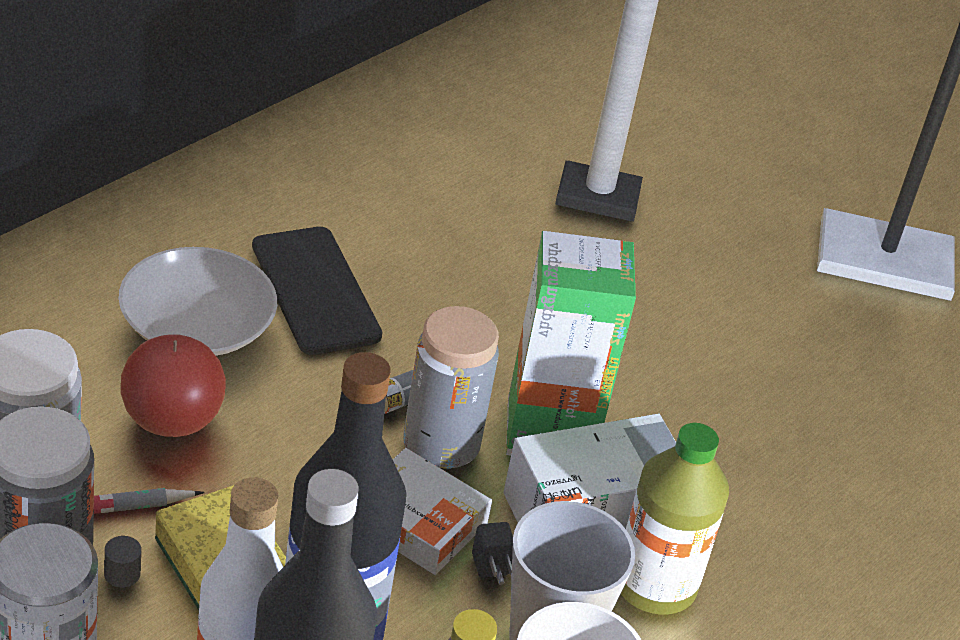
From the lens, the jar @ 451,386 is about 1.58 meters away.
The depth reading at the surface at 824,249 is 1.91 meters.
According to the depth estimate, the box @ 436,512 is 1.58 meters from the camera.
